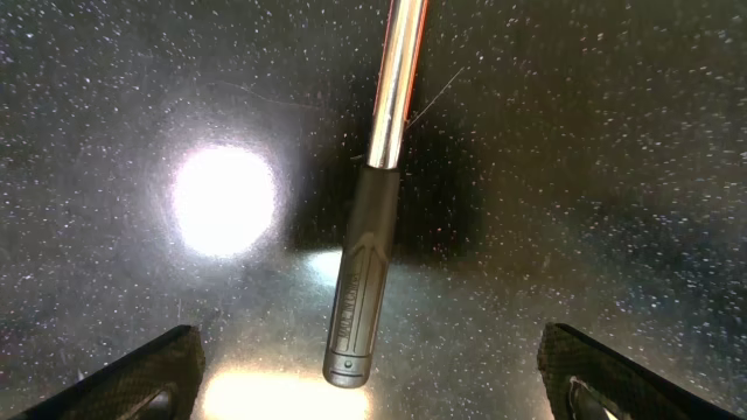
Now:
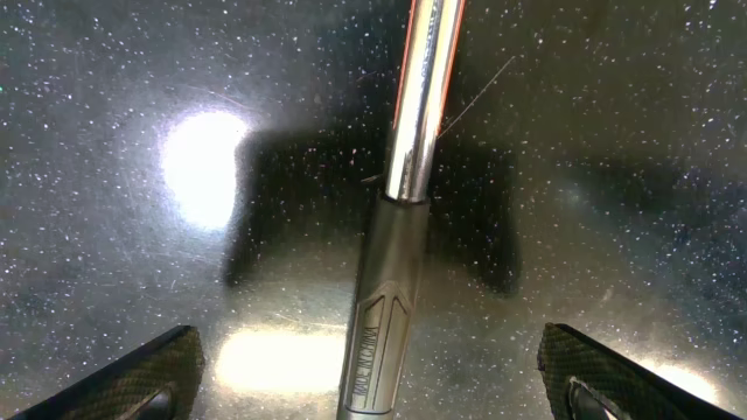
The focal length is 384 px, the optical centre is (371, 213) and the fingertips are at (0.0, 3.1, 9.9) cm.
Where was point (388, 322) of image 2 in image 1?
[367, 269]
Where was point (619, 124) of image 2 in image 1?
[543, 120]
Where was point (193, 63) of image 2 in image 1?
[230, 66]
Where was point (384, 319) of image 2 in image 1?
[364, 266]
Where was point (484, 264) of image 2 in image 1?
[446, 231]
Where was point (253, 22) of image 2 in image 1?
[276, 39]
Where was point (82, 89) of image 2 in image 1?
[147, 82]
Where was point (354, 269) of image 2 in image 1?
[341, 231]
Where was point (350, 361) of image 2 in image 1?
[336, 307]
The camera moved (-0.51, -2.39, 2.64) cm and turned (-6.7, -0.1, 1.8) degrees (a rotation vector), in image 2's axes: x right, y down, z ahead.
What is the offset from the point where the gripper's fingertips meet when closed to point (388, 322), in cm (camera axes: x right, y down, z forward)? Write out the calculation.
Match in image 1: (367, 269)
Lens distortion: small
Without the rotation = (367, 269) rotated by (6.7, 0.1, -1.8) degrees = (369, 224)
Parallax in y = 224 - 322 = -98 px
Pixels from centre = 224 - 213 = 11 px
Depth = (focal length · move down - pixels from centre · move ahead) / parallax = (384 · (-2.39) - 11 · 2.64) / (-98) = (-917.76 - 29.04) / (-98) = -946.8 / (-98) = 9.7 cm
Right of the camera = (x - centre x) · depth / focal length = (388 - 371) · 9.7 / 384 = 0.4 cm
Down from the camera = (y - centre y) · depth / focal length = (322 - 213) · 9.7 / 384 = 2.8 cm
Offset = (right, down, depth) - fingertips = (0.4, 2.8, 9.7) - (0.0, 3.1, 9.9) = (0.4, -0.3, -0.2) cm
Would closing now pinch that exact spot? yes
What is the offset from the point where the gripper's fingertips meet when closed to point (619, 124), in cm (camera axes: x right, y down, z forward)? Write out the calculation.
Match in image 1: (543, 120)
Lens distortion: small
Without the rotation = (543, 120) rotated by (6.7, 0.1, -1.8) degrees = (546, 65)
Parallax in x = 546 - 619 = -73 px
Pixels from centre = 546 - 371 = 175 px
Depth = (focal length · move right - pixels from centre · move ahead) / parallax = (384 · (-0.51) - 175 · 2.64) / (-73) = (-195.84 - 462) / (-73) = -657.84 / (-73) = 9.0 cm
Right of the camera = (x - centre x) · depth / focal length = (619 - 371) · 9.0 / 384 = 5.8 cm
Down from the camera = (y - centre y) · depth / focal length = (124 - 213) · 9.0 / 384 = -2.1 cm
Offset = (right, down, depth) - fingertips = (5.8, -2.1, 9.0) - (0.0, 3.1, 9.9) = (5.8, -5.2, -0.9) cm
Would closing now pinch that exact spot? no
